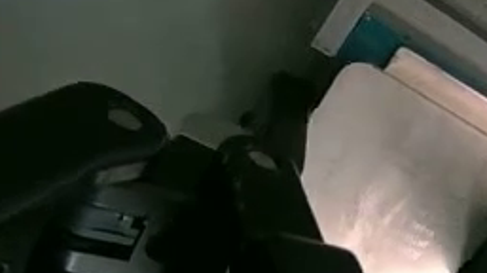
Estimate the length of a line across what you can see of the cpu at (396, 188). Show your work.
Real span ≈ 4.2 cm
Endpoints: (309, 118), (473, 251)
Span in the image = √((473 - 309)² + (251 - 118)²) = 211 px
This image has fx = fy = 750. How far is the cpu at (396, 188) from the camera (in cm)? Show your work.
Depth = focal length · real span / span in the image = 750 · 4.2 / 211 = 14.9 cm
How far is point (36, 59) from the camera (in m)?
0.149
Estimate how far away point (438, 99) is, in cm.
13.6
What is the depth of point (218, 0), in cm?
14.3
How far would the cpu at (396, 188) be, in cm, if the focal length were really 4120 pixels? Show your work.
Depth = focal length · real span / span in the image = 4120 · 4.2 / 211 = 82.0 cm
